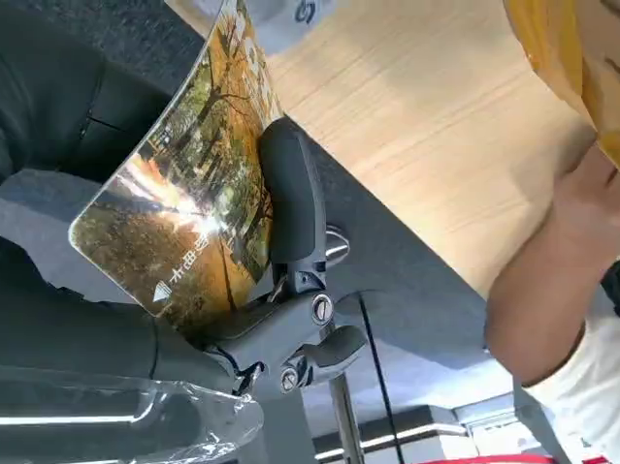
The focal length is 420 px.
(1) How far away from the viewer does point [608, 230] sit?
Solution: About 32.5 cm
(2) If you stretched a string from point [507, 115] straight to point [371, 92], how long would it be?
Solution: About 10.2 cm
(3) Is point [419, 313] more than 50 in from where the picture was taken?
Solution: Yep
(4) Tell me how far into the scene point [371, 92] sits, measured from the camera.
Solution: About 25.1 cm
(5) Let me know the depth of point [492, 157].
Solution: About 31.9 cm
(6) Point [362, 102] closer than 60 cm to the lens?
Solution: Yep
